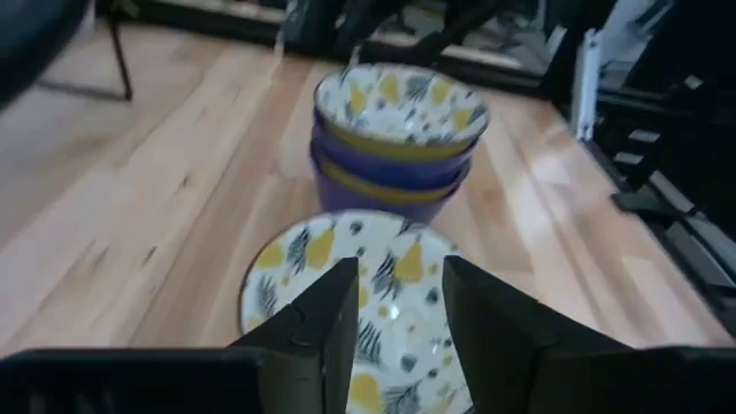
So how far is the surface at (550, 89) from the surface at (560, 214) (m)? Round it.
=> 0.30 m.
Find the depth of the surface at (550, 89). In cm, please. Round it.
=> 56 cm.
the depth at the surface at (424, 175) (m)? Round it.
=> 0.24 m.
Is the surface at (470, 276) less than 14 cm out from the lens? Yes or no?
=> Yes.
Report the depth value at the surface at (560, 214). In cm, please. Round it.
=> 35 cm.
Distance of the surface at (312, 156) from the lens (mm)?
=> 274 mm.
